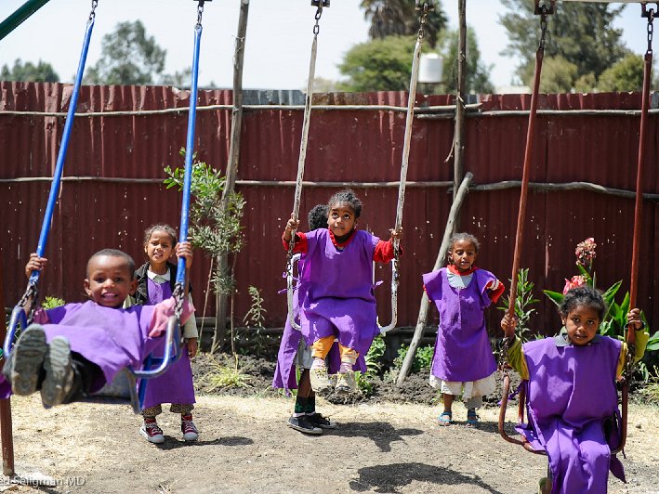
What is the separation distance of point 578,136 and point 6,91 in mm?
5509

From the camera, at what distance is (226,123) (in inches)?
330

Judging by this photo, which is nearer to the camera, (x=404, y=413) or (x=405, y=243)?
(x=404, y=413)

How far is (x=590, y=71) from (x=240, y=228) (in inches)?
1371

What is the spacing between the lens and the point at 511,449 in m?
6.13

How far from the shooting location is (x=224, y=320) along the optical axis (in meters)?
8.27

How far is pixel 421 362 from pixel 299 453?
8.20 feet

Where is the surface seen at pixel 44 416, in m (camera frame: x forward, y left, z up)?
(6.69, 2.17, -1.29)

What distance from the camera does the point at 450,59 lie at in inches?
1377

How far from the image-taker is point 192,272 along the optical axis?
28.0 feet

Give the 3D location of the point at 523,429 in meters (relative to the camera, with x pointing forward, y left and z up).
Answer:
(4.56, -1.00, -0.94)

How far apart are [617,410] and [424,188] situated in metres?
3.95

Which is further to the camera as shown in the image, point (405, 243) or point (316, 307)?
point (405, 243)

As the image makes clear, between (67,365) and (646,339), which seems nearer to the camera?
(67,365)

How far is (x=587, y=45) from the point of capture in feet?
132

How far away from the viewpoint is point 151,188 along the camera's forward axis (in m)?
8.48

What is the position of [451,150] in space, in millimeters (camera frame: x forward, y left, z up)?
(8141, -1119, 885)

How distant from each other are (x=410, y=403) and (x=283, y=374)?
138 cm

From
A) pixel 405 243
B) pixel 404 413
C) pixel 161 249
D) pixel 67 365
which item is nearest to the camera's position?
pixel 67 365

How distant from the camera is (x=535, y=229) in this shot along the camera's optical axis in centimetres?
819

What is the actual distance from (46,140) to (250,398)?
337cm

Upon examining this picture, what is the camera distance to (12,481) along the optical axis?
501 centimetres

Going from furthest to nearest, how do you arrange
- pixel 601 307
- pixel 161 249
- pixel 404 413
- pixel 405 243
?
pixel 405 243 → pixel 404 413 → pixel 161 249 → pixel 601 307
